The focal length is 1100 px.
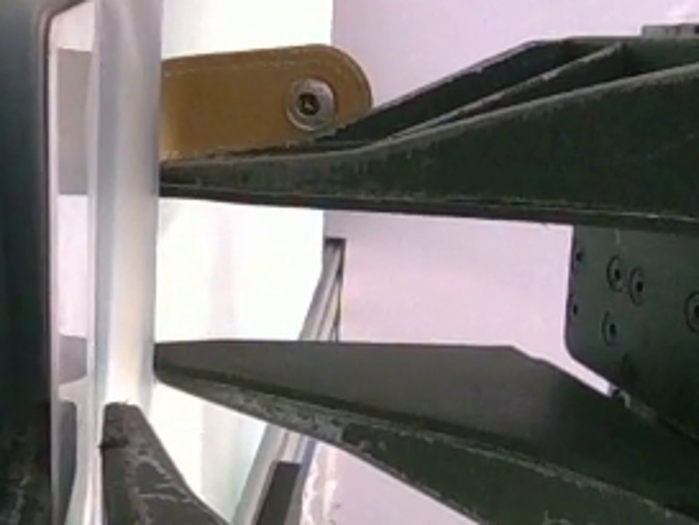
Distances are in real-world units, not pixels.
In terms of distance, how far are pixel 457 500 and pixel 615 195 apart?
53mm

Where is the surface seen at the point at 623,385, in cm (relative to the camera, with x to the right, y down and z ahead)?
(4.6, 2.2, 20.6)

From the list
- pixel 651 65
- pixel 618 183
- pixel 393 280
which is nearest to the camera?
pixel 618 183

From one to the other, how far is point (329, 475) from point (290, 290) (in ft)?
0.614

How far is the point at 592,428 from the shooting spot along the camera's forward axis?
0.177 meters

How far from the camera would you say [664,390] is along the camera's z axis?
0.194m

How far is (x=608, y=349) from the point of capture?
0.210 m

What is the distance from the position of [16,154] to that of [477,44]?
506 mm

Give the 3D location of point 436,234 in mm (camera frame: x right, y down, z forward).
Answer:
(45, -16, 651)

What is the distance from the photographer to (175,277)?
25.1 centimetres

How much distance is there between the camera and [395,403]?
18.1cm

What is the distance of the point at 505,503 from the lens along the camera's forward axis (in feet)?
0.563

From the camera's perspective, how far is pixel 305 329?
51.8 cm

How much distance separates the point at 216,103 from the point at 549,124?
7.3 cm

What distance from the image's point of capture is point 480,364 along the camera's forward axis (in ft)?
0.670

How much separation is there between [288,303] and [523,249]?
9.02 inches

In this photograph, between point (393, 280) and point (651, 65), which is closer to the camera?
point (651, 65)

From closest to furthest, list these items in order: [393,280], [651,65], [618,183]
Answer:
[618,183]
[651,65]
[393,280]

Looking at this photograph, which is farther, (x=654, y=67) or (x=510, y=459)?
(x=654, y=67)

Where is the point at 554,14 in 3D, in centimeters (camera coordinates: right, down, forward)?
(9.9, -12.5, 59.9)

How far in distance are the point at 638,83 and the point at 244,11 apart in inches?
7.03

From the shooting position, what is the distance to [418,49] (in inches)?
24.07

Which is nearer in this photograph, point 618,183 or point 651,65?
point 618,183
